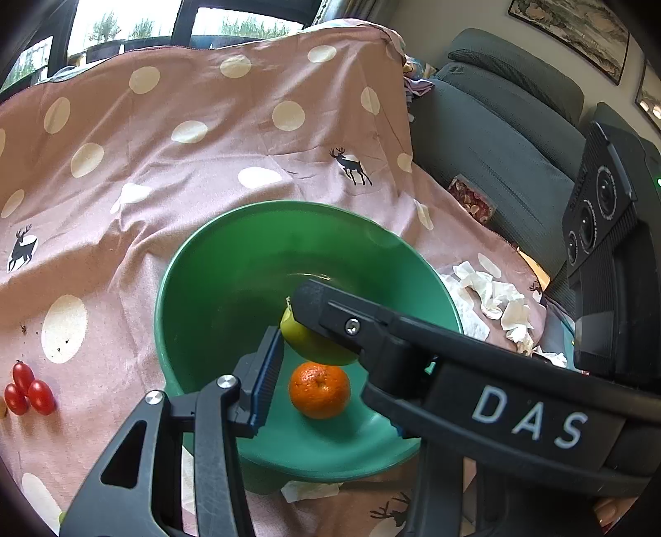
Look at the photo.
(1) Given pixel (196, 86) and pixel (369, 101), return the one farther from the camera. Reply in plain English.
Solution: Pixel (369, 101).
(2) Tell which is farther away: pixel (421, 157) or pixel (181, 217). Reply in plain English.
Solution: My answer is pixel (421, 157).
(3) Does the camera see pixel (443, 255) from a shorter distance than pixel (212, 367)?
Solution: no
